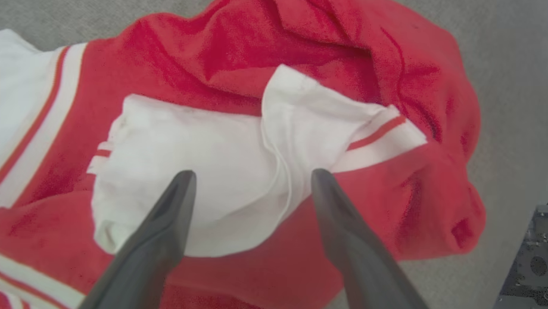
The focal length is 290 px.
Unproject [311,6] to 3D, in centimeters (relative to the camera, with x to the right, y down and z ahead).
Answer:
(1.8, -7.2, 14.3)

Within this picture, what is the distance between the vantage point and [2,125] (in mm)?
129

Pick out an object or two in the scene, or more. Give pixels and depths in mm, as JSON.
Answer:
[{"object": "folded white sleeve", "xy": [221, 149], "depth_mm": 120}]

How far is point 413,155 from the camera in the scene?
0.119 metres

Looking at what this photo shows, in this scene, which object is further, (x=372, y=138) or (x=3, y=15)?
(x=3, y=15)

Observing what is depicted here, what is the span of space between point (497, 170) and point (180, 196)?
0.200 metres

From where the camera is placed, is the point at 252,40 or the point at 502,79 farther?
the point at 502,79

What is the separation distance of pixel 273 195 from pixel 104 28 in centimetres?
14.0

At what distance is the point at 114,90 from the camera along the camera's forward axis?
141 mm

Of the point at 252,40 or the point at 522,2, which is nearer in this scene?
the point at 252,40

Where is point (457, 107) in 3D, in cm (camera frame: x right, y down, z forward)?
(8.2, -2.1, 13.1)

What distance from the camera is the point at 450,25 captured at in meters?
0.209

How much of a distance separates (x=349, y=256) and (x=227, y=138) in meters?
0.071

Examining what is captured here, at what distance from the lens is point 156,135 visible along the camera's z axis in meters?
0.124

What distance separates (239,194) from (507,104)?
205 millimetres

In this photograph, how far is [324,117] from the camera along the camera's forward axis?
0.404 feet

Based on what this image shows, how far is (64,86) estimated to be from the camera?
135 millimetres

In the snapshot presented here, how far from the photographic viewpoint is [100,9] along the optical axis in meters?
0.168
